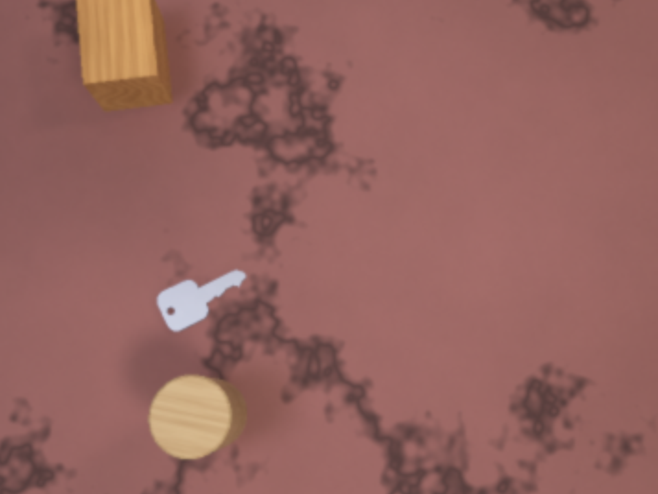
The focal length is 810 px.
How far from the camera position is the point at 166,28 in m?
0.42

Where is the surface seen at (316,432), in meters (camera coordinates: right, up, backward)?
(-0.006, -0.088, -0.385)

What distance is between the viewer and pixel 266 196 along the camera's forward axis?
406 mm

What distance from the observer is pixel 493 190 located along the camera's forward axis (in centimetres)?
40.6

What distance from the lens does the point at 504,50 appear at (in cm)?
42.1

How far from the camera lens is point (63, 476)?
382 millimetres

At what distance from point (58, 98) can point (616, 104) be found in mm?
288

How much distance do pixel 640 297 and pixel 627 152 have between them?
0.247 ft

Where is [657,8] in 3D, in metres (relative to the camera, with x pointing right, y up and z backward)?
(0.176, 0.128, -0.425)

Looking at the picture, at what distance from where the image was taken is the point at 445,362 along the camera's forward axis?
0.39 meters

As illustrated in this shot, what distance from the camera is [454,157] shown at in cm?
41.0

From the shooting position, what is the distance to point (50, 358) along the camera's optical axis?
392 millimetres
